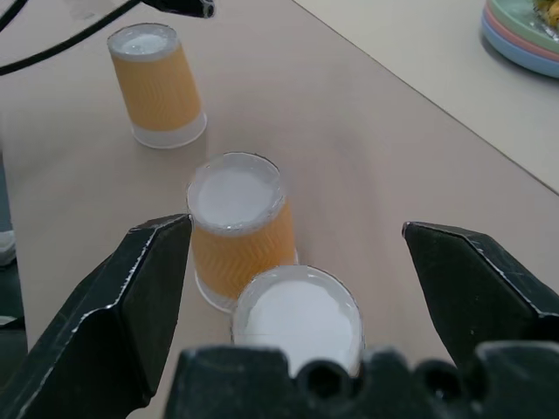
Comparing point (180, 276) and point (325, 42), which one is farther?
point (325, 42)

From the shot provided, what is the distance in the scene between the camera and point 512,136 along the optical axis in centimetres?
33.3

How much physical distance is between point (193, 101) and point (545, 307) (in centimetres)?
29.1

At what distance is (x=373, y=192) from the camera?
11.39 inches

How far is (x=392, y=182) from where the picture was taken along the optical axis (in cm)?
29.7

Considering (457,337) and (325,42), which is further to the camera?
(325,42)

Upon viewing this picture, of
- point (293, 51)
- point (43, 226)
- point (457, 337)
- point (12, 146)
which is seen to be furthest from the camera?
point (293, 51)

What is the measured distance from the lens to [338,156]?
31.5cm

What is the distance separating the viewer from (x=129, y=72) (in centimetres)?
25.7

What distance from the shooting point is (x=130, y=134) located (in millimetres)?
330

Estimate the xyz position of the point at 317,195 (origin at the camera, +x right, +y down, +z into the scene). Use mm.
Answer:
(34, -11, 287)

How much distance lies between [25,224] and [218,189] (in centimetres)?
18.8

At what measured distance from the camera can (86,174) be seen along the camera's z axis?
299 millimetres

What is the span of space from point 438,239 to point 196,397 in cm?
6.6

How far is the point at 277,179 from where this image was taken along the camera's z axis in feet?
0.611

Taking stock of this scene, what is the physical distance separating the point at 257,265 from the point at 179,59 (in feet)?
0.607

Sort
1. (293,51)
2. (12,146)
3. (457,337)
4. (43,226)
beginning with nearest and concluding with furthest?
(457,337) < (43,226) < (12,146) < (293,51)

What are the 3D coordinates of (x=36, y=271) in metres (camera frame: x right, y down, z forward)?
(-0.170, 0.044, 0.243)

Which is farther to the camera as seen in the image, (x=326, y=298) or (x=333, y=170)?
(x=333, y=170)

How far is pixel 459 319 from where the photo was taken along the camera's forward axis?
77mm

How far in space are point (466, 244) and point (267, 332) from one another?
0.086 meters

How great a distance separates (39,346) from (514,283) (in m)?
0.082

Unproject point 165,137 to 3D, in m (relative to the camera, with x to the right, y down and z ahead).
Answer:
(-0.095, -0.062, 0.298)
